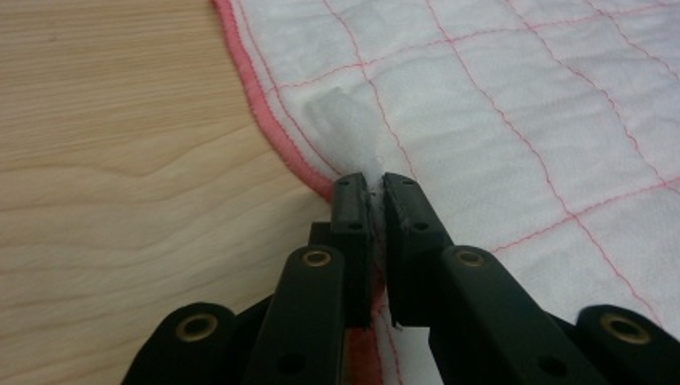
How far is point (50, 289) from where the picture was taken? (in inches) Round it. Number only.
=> 4
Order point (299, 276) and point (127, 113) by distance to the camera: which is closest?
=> point (299, 276)
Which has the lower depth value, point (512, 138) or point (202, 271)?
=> point (202, 271)
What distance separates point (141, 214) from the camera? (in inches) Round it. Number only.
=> 4
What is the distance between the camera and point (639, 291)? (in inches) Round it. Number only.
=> 4
